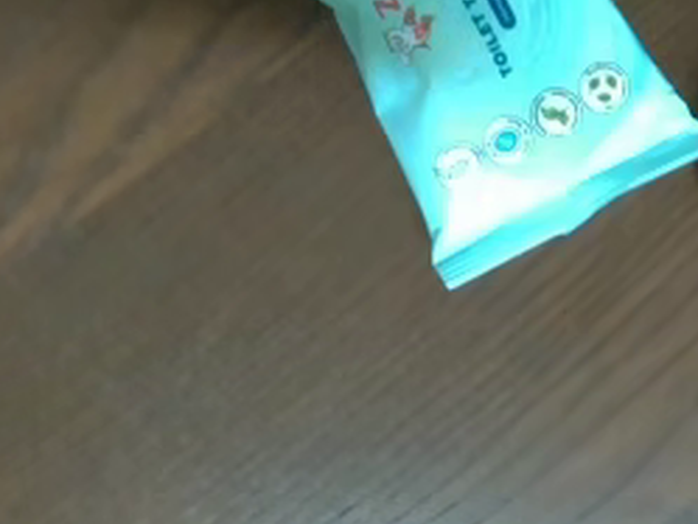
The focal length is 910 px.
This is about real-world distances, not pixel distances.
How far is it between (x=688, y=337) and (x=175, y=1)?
18.9 centimetres

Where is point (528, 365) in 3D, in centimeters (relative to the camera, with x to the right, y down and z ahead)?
(5.4, 3.1, 27.5)

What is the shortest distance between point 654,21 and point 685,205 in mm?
57

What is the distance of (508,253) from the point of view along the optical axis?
0.261m

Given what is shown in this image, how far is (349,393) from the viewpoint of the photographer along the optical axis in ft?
0.917

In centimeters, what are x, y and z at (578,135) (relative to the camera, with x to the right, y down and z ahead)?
(6.4, -3.5, 25.3)

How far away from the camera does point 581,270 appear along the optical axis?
275 mm

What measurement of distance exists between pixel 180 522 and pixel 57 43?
0.157 m

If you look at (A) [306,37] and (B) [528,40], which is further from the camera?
(A) [306,37]

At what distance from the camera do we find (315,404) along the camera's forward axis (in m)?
0.280

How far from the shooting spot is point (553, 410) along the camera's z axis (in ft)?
0.900

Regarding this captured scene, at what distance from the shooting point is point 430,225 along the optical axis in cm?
26.2

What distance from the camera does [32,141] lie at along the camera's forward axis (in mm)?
290

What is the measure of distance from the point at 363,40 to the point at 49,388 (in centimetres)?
14.6

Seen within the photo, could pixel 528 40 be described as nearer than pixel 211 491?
Yes

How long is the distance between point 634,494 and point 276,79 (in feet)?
0.547

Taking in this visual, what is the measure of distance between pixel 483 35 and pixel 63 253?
146mm

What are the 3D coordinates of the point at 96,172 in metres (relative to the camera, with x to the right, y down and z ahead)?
(-0.080, -0.028, 0.288)

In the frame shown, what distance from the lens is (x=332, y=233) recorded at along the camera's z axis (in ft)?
0.924

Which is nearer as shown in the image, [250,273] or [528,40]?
[528,40]

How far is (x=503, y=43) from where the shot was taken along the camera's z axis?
25.2 cm
